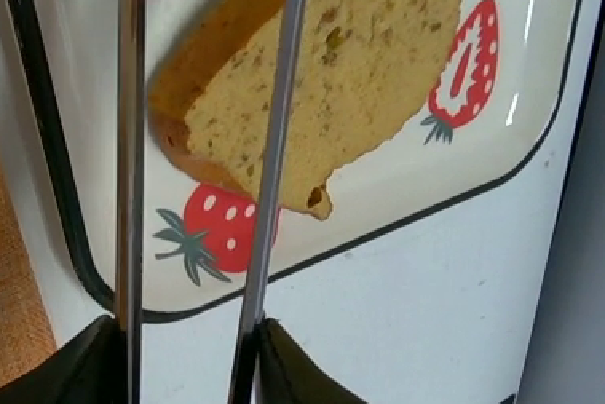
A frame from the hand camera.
What's the approach distance from the fingertips to the cake slice at (372, 24) in mm? A rough figure will do. Tell me briefly. If something is missing from the image, reply absent.
=> Around 118 mm to go.
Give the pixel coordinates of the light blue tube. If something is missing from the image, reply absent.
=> absent
